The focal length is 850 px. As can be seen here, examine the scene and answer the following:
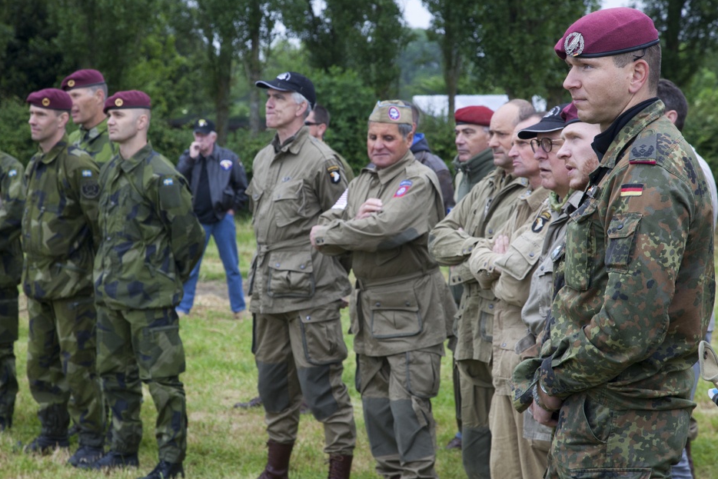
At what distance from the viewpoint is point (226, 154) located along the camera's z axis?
9.77 metres

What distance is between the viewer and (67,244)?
5567 mm

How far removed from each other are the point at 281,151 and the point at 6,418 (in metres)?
3.03

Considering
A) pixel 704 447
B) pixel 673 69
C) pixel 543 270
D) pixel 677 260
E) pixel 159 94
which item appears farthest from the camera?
pixel 159 94

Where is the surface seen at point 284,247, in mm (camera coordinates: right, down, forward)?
(-432, 45, 4957)

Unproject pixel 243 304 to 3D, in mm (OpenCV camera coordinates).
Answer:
(-1317, 735, 9683)

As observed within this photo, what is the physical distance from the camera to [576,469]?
2511mm

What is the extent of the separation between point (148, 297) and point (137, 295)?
7 cm

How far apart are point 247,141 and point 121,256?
14.9m

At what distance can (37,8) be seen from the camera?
946 inches

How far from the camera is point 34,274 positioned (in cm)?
559

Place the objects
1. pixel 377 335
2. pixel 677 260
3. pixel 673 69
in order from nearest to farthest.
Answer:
1. pixel 677 260
2. pixel 377 335
3. pixel 673 69

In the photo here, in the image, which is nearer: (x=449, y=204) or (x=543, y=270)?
(x=543, y=270)

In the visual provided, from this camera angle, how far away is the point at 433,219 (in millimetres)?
4766

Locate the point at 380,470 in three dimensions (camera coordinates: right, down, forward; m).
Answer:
(0.12, 1.30, 4.79)

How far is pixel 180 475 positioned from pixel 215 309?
4.95 m

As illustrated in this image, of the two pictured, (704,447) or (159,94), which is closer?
(704,447)

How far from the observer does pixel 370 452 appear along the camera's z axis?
18.9ft

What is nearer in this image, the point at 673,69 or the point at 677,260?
the point at 677,260

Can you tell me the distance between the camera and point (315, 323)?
4876mm

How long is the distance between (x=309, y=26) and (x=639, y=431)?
77.3ft

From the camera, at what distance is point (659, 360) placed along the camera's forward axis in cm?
244

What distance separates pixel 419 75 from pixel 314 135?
64.9 m
